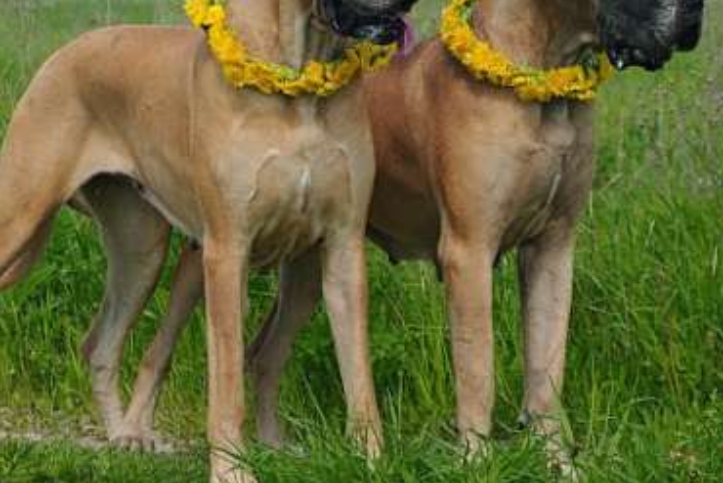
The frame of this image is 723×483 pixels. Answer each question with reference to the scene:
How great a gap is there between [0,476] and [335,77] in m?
1.61

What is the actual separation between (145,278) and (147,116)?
2.83ft

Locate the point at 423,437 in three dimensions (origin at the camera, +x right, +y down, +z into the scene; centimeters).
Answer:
(18, 58, 476)

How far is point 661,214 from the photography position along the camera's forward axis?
6922 millimetres

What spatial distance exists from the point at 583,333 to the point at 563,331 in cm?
86

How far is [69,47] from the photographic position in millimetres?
5652

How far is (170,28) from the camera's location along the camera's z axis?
18.2ft

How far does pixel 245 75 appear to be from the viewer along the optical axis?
15.7 ft

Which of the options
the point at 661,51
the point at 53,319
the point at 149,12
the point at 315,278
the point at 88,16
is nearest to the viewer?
the point at 661,51

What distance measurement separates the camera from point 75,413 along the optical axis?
6444 mm

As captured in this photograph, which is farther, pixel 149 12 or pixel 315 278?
pixel 149 12

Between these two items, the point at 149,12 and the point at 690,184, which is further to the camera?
the point at 149,12

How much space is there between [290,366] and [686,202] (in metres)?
1.98

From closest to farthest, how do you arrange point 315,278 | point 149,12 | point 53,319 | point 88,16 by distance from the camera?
1. point 315,278
2. point 53,319
3. point 149,12
4. point 88,16

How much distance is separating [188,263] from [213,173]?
1081 millimetres

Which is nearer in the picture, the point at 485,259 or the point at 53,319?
the point at 485,259

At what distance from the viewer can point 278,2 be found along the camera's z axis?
4.90 meters

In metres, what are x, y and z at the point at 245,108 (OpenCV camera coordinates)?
(-0.35, -0.40, 4.83)

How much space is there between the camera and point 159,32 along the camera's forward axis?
5.50 m

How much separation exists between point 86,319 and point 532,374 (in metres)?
2.28

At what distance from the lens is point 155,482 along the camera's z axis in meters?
5.03

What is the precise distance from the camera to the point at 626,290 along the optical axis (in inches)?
248

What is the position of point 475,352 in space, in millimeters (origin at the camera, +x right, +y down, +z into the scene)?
(362, 353, 5106)
